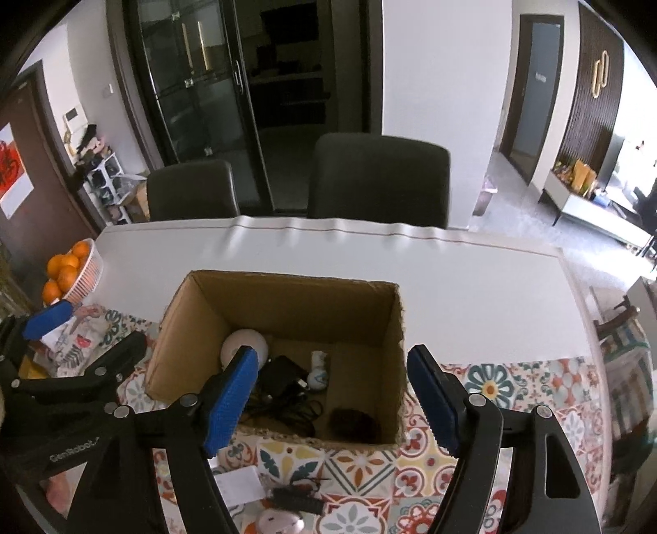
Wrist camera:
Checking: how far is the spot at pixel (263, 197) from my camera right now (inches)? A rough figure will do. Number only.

66

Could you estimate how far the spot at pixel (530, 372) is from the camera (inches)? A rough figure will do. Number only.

12

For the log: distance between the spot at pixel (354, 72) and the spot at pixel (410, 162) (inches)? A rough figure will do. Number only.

35

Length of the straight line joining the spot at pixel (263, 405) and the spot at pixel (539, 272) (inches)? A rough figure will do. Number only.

23

